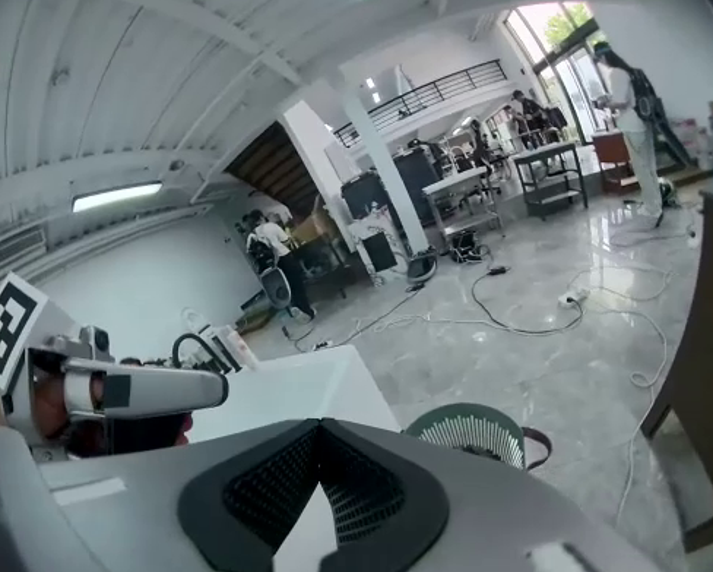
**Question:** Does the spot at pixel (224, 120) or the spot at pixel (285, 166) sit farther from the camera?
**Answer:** the spot at pixel (285, 166)

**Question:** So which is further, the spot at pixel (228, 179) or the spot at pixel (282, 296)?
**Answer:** the spot at pixel (228, 179)

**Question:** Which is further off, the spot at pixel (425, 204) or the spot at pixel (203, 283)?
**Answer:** the spot at pixel (203, 283)

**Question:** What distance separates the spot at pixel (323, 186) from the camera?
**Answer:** 2.94 m

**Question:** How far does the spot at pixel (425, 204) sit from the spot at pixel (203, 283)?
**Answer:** 3.86 m

